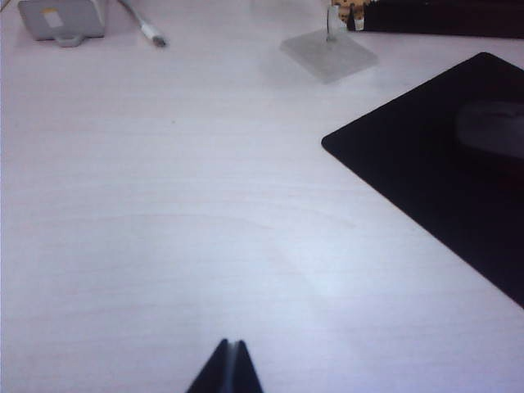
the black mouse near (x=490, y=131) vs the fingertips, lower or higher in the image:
higher
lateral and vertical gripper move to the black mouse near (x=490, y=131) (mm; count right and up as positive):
147, 2
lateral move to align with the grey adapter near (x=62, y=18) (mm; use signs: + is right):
-155
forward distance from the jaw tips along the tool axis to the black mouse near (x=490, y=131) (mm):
163
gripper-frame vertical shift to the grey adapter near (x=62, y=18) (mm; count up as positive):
61
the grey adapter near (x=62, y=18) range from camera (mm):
292
